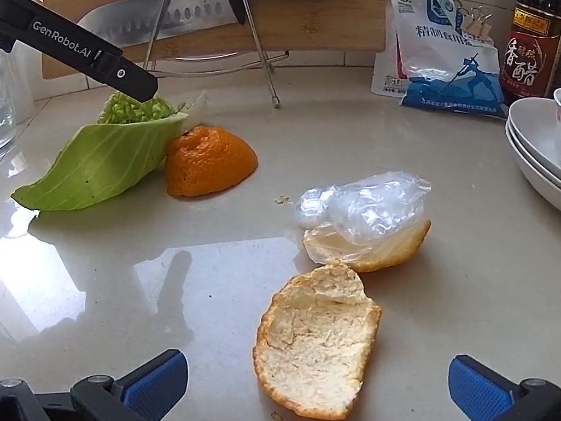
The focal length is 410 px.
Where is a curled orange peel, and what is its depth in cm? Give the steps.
Location: (317, 346)
Opposite edges: (260, 321), (370, 354)
Size in pixels = √((370 − 260)² + (354 − 321)²) = 115 px
Physical size ≈ 5.2 cm
Distance = focal length × physical size ÷ size in pixels = 410 × 5.2 ÷ 115 = 18.5 cm
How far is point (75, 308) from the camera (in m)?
0.201
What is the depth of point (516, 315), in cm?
21.3
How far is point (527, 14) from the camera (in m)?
0.343
